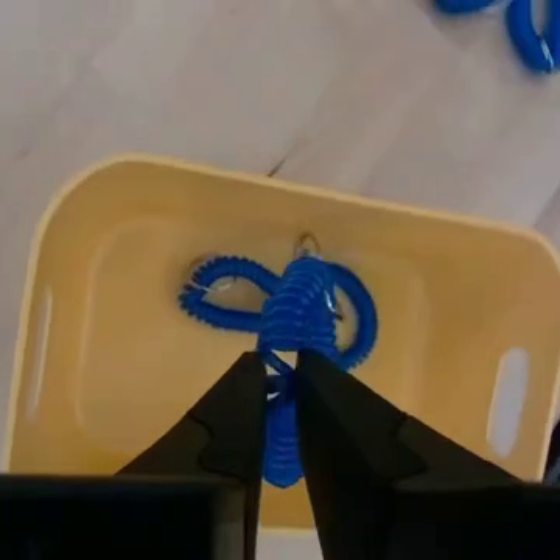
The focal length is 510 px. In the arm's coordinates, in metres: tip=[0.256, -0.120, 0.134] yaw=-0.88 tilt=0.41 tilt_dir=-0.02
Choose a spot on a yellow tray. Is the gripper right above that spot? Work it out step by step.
Yellow tray: pixel (120, 360)
Spot straight below the gripper: (160, 313)
Error right in the image ≈ -0.019 m
Error up in the image ≈ -0.022 m
Image right, in the arm's axes = (cos(yaw), sin(yaw)) = (cos(-0.88), sin(-0.88)) = (0.637, -0.771)
Image up, in the arm's axes = (-sin(yaw), cos(yaw)) = (0.771, 0.637)
Move = error right × image right + error up × image up = -0.019 × (0.637, -0.771) + (-0.022) × (0.771, 0.637) = (-0.029, 0.001) m
New position = tip + move = (0.256, -0.120) + (-0.029, 0.001) = (0.227, -0.119) m
Length of the move = √((-0.029)² + 0.001²) = 0.029 m
Lined up (within 0.02 m)? 0.029 ≥ 0.02, so no
